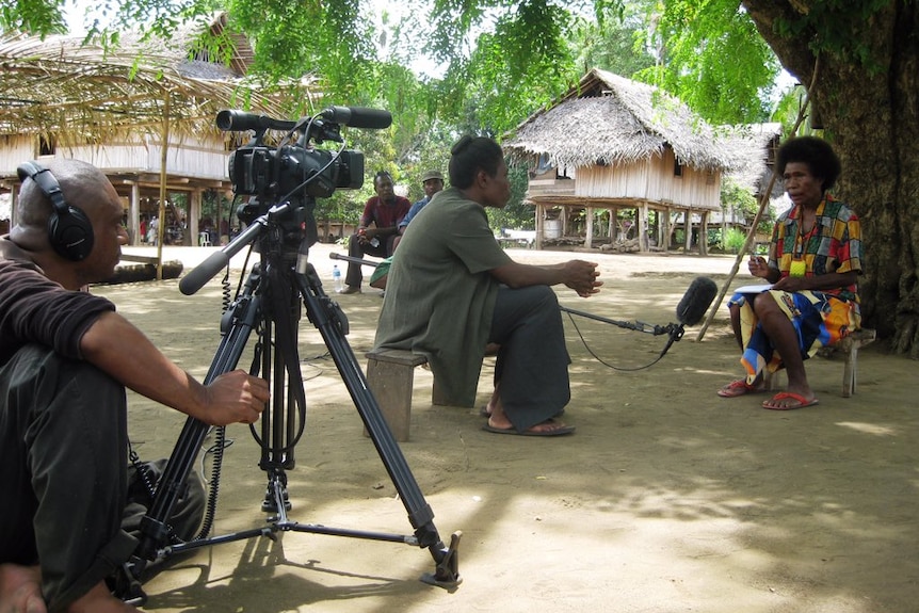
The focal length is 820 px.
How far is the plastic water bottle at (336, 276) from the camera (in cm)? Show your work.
Opposite edges: (336, 264), (337, 292)
True size across the line of sight ≈ 38.3 cm
Size in the image = √((337 - 336)² + (292 - 264)²) = 28 px
Distance from the camera = focal length · true size / size in the image = 820 · 38.3 / 28 = 1121.6 cm
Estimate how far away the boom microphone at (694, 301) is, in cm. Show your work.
Opposite edges: (710, 278), (682, 324)
True size across the line of sight ≈ 32.5 cm
Size in the image = √((710 - 682)² + (324 - 278)²) = 54 px
Distance from the camera = focal length · true size / size in the image = 820 · 32.5 / 54 = 493.5 cm
